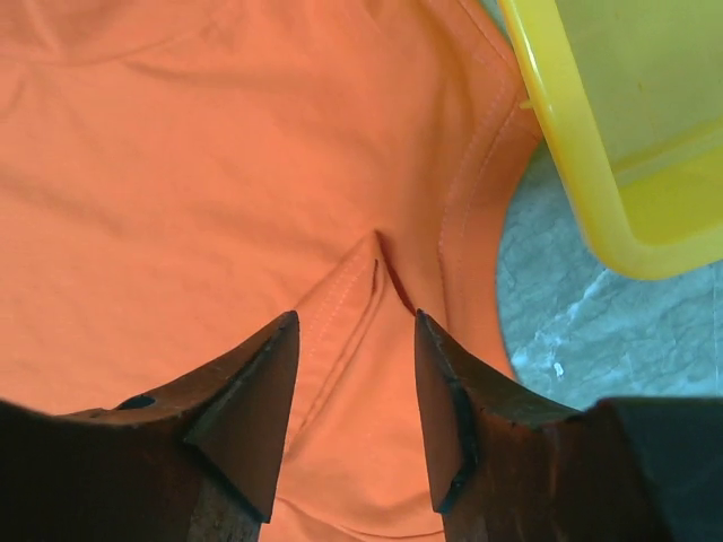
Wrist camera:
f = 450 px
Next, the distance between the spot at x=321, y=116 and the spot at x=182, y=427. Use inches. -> 6.2 inches
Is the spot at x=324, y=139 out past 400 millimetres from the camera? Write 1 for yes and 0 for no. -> 0
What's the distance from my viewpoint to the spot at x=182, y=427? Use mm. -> 62 millimetres
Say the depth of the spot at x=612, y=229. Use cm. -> 13.1 centimetres
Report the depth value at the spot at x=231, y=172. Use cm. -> 20.5 centimetres
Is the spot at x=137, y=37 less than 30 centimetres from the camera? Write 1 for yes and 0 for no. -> 1
